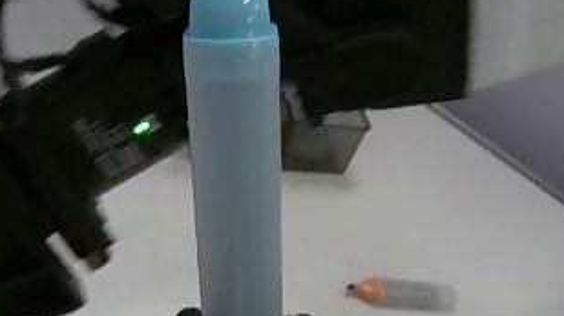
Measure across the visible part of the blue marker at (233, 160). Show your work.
Real size ≈ 1.3 cm
Endpoints: (192, 162), (279, 159)
Apparent size = √((279 - 192)² + (162 - 159)²) = 87 px
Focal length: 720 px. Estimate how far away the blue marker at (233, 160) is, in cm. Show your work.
Distance from the camera = focal length × real size / apparent size = 720 × 1.3 / 87 = 10.8 cm
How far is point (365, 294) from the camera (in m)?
0.602
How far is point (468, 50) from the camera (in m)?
0.282
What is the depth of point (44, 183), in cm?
28.1
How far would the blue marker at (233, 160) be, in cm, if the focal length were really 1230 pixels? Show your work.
Distance from the camera = focal length × real size / apparent size = 1230 × 1.3 / 87 = 18.4 cm
